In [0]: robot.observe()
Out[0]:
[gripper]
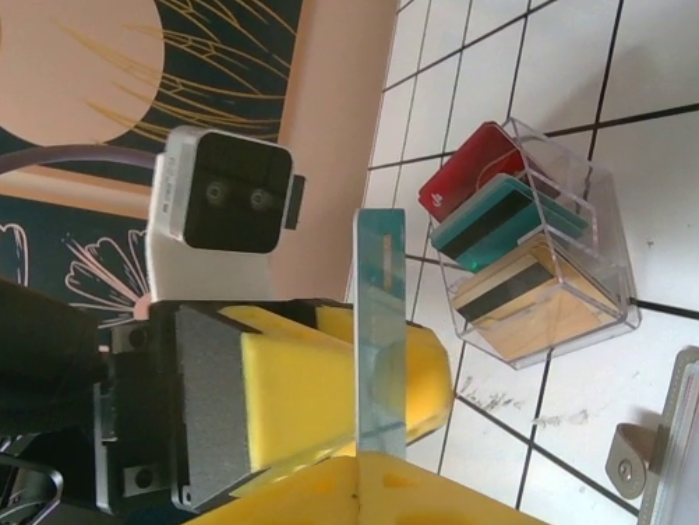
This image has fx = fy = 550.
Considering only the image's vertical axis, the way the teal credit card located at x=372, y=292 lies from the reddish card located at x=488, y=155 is down.
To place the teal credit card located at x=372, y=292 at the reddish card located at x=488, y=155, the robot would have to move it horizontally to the right in the image.
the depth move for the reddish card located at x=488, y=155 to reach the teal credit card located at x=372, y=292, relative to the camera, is closer
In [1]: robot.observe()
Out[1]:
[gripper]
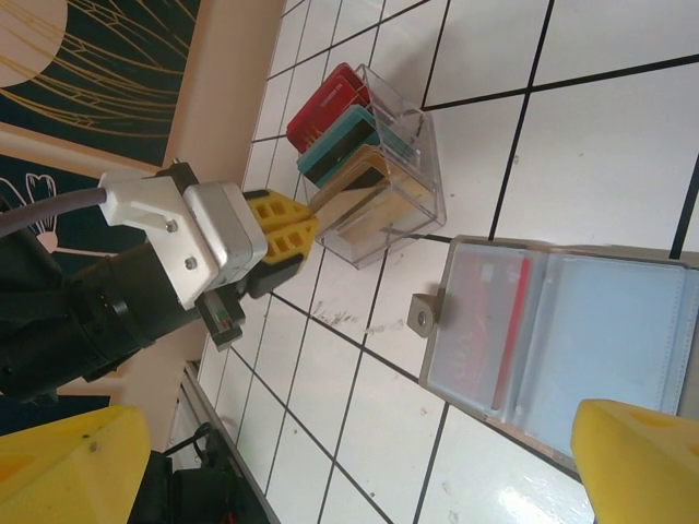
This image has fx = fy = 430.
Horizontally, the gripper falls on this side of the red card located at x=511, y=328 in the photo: left
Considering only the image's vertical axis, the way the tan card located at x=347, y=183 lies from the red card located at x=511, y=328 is up.
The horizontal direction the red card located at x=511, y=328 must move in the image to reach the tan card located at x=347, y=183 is left.
